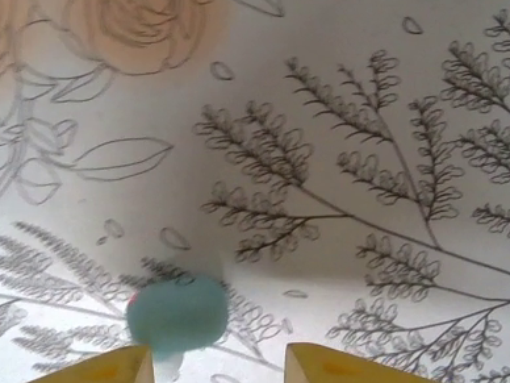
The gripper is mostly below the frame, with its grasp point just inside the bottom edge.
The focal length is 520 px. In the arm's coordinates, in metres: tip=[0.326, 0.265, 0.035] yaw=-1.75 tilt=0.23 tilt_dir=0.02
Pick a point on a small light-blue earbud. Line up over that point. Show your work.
Small light-blue earbud: pixel (176, 313)
Going straight down, the gripper lands at: (221, 316)
Gap right in the picture ≈ -0.009 m
Gap up in the picture ≈ 0.001 m
Picture right, in the arm's axes = (cos(yaw), sin(yaw)) = (cos(-1.75), sin(-1.75)) = (-0.178, -0.984)
Picture up, in the arm's axes = (-sin(yaw), cos(yaw)) = (0.984, -0.178)
Move = gap right * picture right + gap up * picture up = -0.009 * (-0.178, -0.984) + 0.001 * (0.984, -0.178) = (0.003, 0.009) m
Goal = tip + move = (0.326, 0.265) + (0.003, 0.009) = (0.329, 0.274) m
Distance to move = sqrt(0.003^2 + 0.009^2) = 0.009 m
Already lined up (within 0.02 m)? 0.009 < 0.02, so yes
